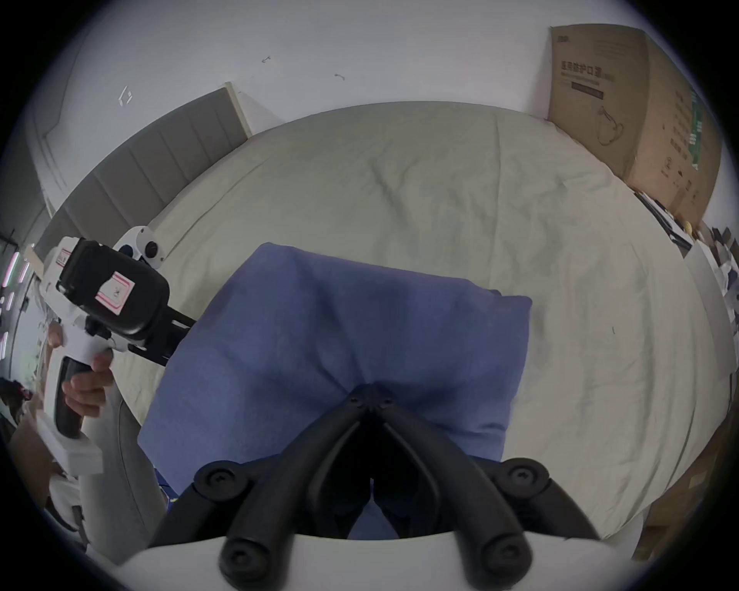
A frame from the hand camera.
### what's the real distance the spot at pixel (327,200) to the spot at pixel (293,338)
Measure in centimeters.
approx 19 cm

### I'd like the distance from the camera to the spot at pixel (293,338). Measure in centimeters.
It's 13 cm away.

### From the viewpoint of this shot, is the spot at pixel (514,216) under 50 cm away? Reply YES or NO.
YES

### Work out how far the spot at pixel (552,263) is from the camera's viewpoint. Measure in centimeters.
Estimated at 15 cm.

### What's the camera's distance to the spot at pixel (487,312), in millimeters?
Close to 119 mm.

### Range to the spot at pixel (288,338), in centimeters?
13 cm from the camera.

